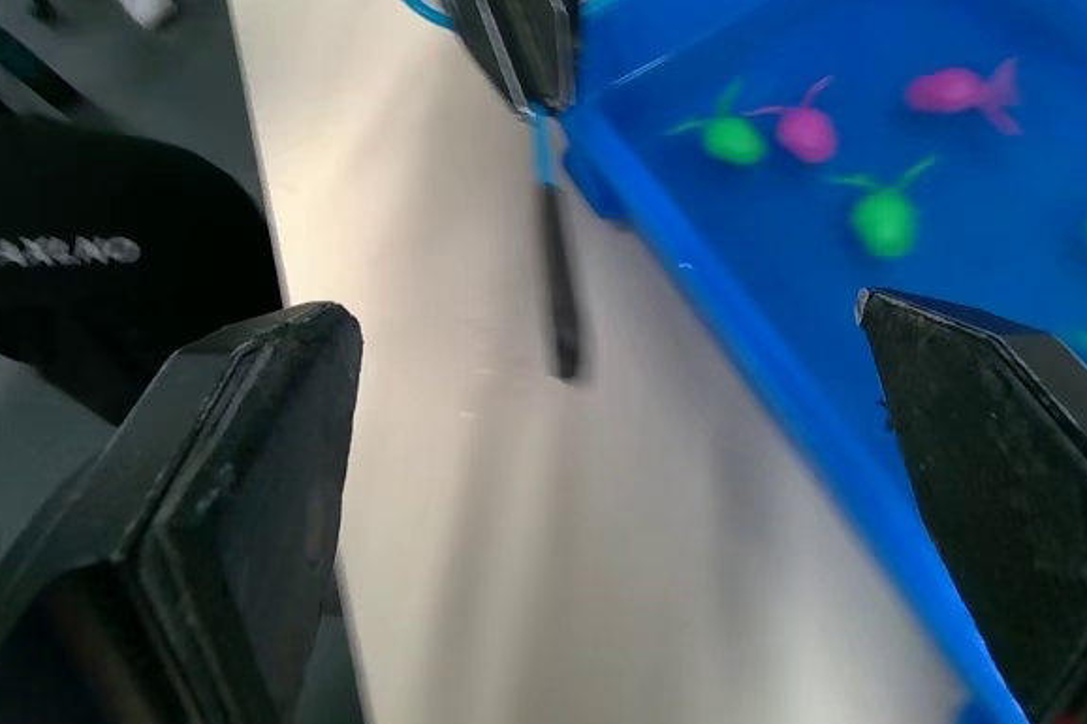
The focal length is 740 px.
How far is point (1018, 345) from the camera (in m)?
0.070
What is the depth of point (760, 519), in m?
0.223
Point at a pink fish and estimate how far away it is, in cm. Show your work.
Position in the image: (956, 89)
Edge pixels: (907, 102), (1018, 96)
Apparent size = √((1018 − 907)² + (102 − 96)²) = 111 px
Real size ≈ 3.9 cm
Depth = focal length × real size ÷ apparent size = 740 × 3.9 ÷ 111 = 26.0 cm
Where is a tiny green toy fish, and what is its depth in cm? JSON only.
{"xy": [881, 219], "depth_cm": 23.6}
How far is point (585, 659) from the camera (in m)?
0.219
